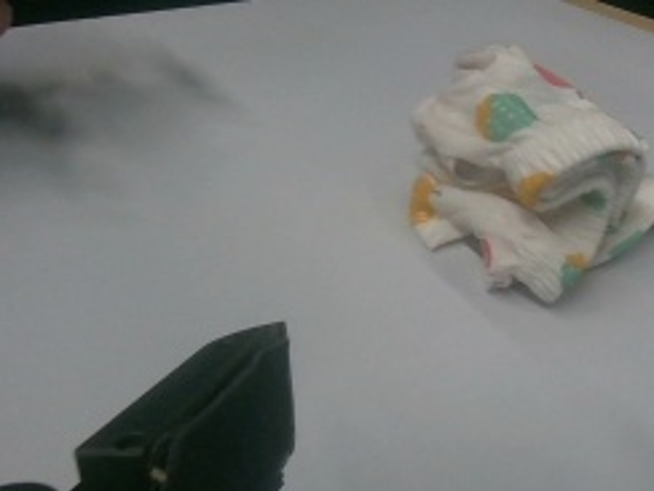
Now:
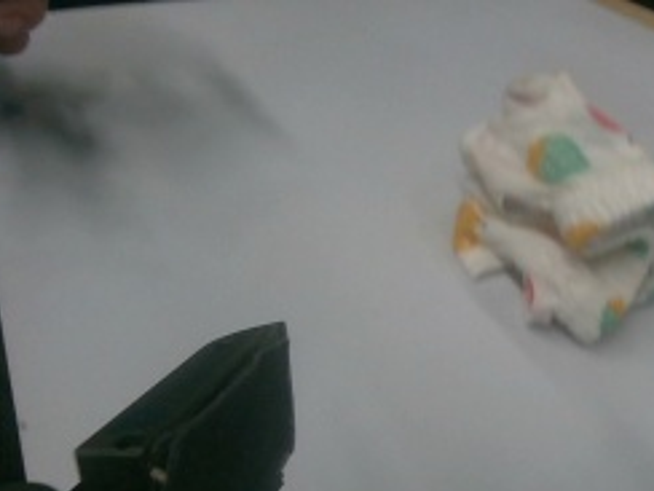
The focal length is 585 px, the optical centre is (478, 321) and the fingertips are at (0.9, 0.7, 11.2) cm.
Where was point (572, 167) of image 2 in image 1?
[520, 122]
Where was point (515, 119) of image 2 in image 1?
[462, 84]
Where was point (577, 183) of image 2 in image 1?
[525, 136]
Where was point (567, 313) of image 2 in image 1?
[526, 271]
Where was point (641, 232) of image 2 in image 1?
[596, 182]
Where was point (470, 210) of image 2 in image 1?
[425, 183]
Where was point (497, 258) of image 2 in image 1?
[455, 228]
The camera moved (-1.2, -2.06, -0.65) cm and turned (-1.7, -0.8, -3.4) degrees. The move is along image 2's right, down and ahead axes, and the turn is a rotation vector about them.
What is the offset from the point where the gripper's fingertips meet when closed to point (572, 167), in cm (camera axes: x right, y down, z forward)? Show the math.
Match in image 1: (520, 122)
Lens distortion: small
Corrected for the turn = (520, 122) rotated by (1.7, 0.8, 3.4) degrees = (541, 105)
Disparity in y = 105 - 167 = -62 px
Pixels from centre = 105 - 321 = -216 px
Depth = (focal length · move down - pixels from centre · move ahead) / disparity = (585 · (-2.06) - (-216) · (-0.65)) / (-62) = (-1205.1 - 140.4) / (-62) = -1345.5 / (-62) = 21.7 cm
Right of the camera = (x - centre x) · depth / focal length = (572 - 478) · 21.7 / 585 = 3.5 cm
Down from the camera = (y - centre y) · depth / focal length = (167 - 321) · 21.7 / 585 = -5.7 cm
From the fingertips = (right, down, depth) - fingertips = (3.5, -5.7, 21.7) - (0.9, 0.7, 11.2) = (2.6, -6.4, 10.5) cm
Between the fingers? no
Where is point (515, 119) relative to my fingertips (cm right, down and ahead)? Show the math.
Match in image 1: (462, 84)
Lens distortion: small
Corrected for the turn = (462, 84) rotated by (1.7, 0.8, 3.4) degrees = (485, 63)
Disparity in y = 63 - 119 = -56 px
Pixels from centre = 63 - 321 = -258 px
Depth = (focal length · move down - pixels from centre · move ahead) / disparity = (585 · (-2.06) - (-258) · (-0.65)) / (-56) = (-1205.1 - 167.7) / (-56) = -1372.8 / (-56) = 24.5 cm
Right of the camera = (x - centre x) · depth / focal length = (515 - 478) · 24.5 / 585 = 1.5 cm
Down from the camera = (y - centre y) · depth / focal length = (119 - 321) · 24.5 / 585 = -8.5 cm
From the fingertips = (right, down, depth) - fingertips = (1.5, -8.5, 24.5) - (0.9, 0.7, 11.2) = (0.6, -9.2, 13.3) cm
Between the fingers? no
